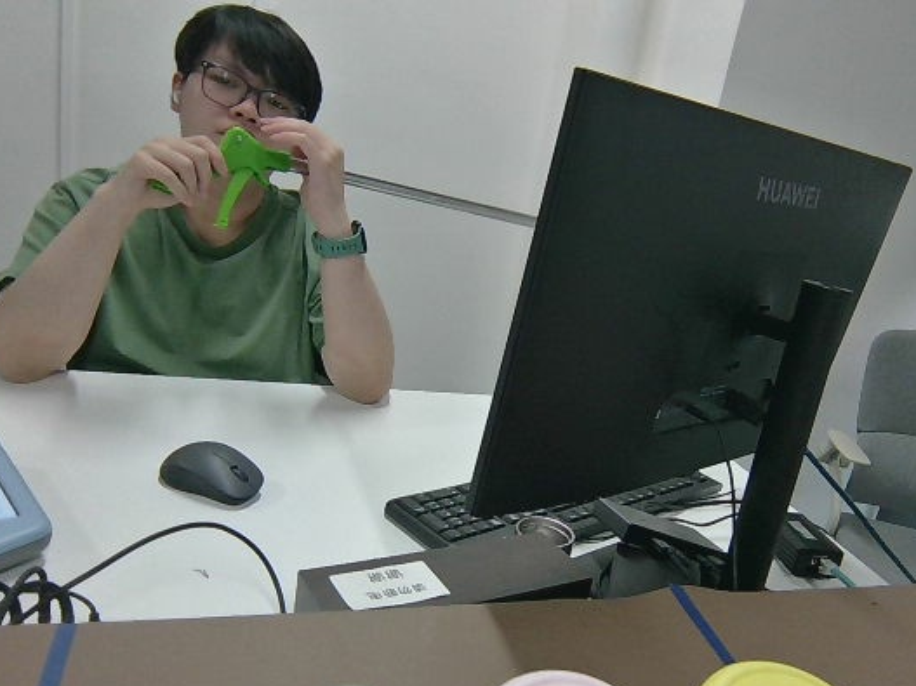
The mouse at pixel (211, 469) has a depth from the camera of 81 centimetres.
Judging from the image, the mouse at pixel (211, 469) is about 10 centimetres long.
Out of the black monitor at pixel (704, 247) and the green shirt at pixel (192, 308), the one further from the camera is the green shirt.
